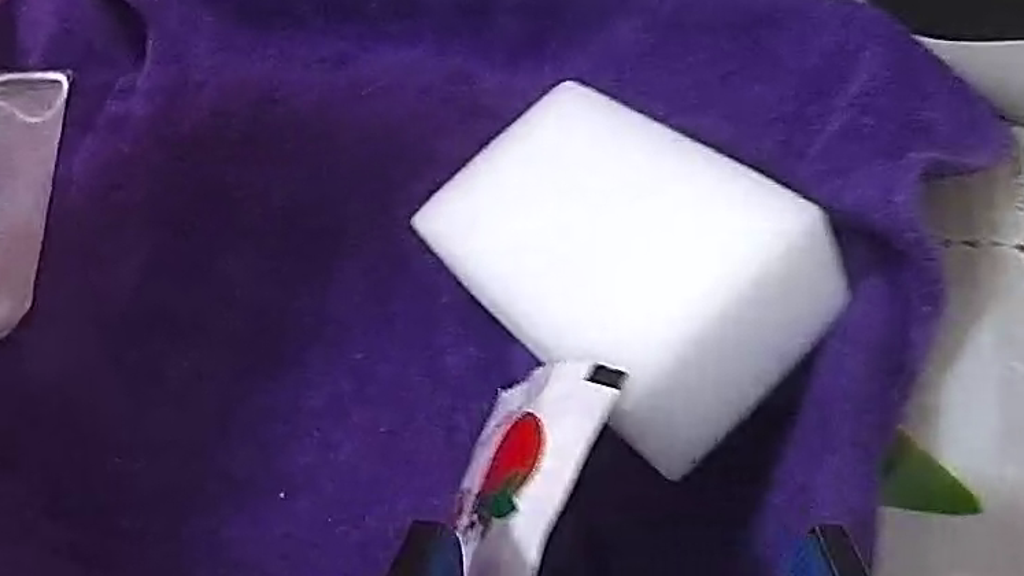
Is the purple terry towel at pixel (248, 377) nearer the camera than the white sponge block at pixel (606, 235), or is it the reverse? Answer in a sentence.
The purple terry towel at pixel (248, 377) and the white sponge block at pixel (606, 235) differ in depth, and the closer of them is the white sponge block.
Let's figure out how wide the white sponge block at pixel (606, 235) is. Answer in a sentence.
The estimated width of the white sponge block at pixel (606, 235) is 5.0 cm.
